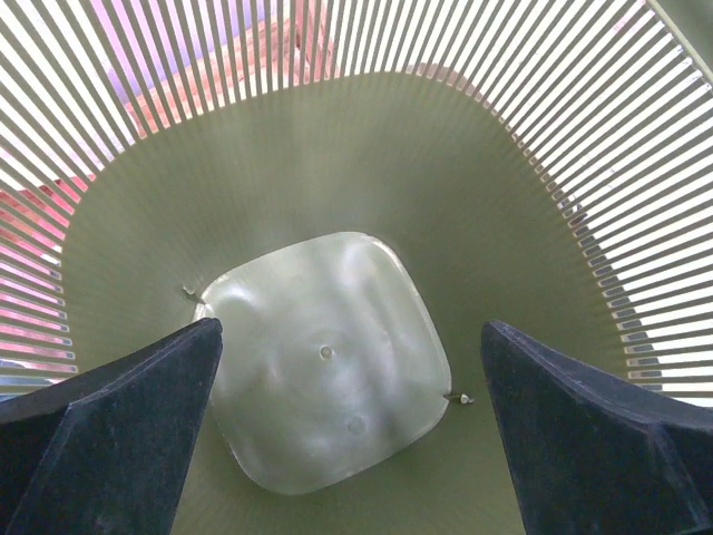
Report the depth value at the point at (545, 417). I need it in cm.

about 10 centimetres

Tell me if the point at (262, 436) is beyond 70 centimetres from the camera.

no

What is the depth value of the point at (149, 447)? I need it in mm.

about 100 millimetres

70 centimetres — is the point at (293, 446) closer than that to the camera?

yes

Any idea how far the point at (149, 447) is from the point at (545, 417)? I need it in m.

about 0.09 metres

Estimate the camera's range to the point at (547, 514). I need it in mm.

about 99 millimetres

